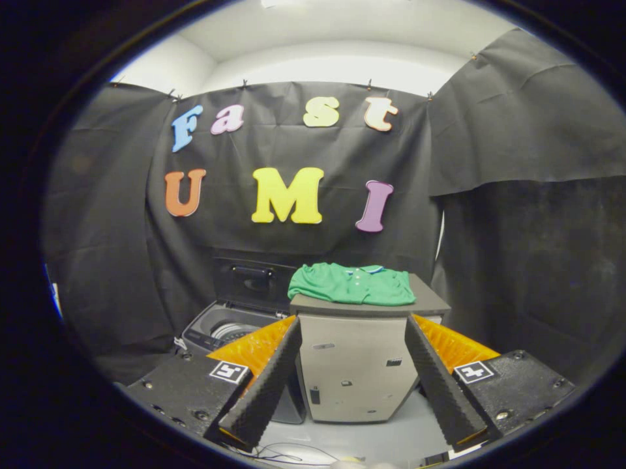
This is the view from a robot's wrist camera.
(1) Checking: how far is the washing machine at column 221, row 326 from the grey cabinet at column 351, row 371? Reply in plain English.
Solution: About 53.9 cm.
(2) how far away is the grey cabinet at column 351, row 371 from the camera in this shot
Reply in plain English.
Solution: That's 48.7 cm.
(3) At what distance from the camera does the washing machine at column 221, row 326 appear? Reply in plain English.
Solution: 72.0 cm or so.
